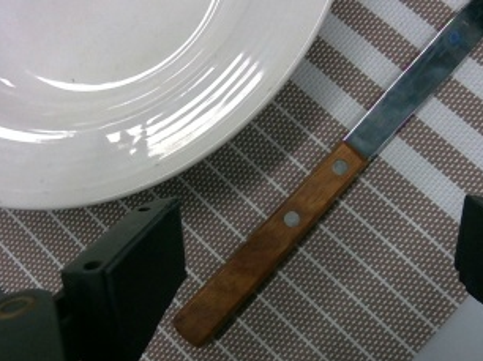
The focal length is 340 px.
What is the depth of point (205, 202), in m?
0.146
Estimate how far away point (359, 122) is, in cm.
14.2
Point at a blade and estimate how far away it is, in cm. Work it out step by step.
Pixel: (461, 33)
Opposite edges: (416, 60), (440, 82)
Size in the image = √((440 − 416)² + (82 − 60)²) = 33 px
Physical size ≈ 1.4 cm
Distance = focal length × physical size / size in the image = 340 × 1.4 / 33 = 14.4 cm
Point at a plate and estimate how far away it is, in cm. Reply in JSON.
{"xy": [111, 85], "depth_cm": 14.3}
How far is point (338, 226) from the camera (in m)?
0.142
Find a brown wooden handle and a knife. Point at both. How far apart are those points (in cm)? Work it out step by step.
Brown wooden handle: at (248, 268), depth ≈ 13.2 cm
Knife: at (229, 287), depth ≈ 13.2 cm
Offset in the image plane ≈ 1.0 cm
Depth offset = 13.2 − 13.2 = 0.0 cm
Straight-line distance = √(offset in the image plane² + depth offset²) = √(1.0² + 0.0²) = 1.0 cm
